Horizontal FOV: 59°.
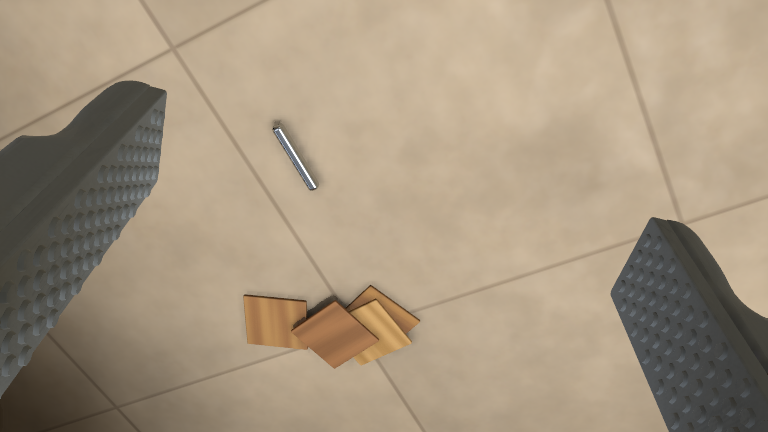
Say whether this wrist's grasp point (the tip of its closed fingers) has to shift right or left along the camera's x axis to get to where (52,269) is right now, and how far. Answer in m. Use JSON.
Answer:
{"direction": "left", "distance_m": 0.052}

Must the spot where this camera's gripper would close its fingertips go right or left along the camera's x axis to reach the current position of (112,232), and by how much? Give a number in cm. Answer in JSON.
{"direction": "left", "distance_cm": 5.3}

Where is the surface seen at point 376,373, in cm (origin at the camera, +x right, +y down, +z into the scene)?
(-1.2, 26.0, 110.9)

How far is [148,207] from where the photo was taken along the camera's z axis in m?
0.98

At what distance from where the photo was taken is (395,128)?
0.88m

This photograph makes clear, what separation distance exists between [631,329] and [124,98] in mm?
111

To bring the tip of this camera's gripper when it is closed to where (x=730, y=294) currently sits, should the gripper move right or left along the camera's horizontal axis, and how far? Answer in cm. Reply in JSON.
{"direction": "right", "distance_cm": 5.9}

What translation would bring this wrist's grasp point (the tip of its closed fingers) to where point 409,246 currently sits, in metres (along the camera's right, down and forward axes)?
(0.032, 0.048, 0.824)

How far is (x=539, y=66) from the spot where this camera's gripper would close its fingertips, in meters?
0.71

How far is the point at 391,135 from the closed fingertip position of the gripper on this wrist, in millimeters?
742

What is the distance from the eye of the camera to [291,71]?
849 millimetres

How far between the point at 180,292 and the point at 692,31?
80.7cm

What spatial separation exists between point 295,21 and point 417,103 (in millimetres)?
181

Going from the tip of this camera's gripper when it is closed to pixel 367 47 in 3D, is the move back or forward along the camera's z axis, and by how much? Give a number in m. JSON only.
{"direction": "forward", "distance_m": 0.677}

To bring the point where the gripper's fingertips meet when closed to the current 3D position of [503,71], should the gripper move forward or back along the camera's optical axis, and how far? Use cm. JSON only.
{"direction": "forward", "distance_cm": 67.5}

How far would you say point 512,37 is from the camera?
0.80 metres

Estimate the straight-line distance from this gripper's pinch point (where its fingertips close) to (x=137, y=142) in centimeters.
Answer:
5.5

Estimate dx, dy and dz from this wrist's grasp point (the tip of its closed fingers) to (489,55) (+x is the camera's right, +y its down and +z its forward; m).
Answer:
(0.123, -0.190, 0.666)

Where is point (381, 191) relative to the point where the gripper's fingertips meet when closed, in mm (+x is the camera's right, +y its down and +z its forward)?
(-8, -30, 781)

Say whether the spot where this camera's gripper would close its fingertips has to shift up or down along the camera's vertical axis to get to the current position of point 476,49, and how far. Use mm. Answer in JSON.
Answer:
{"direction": "up", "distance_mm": 197}
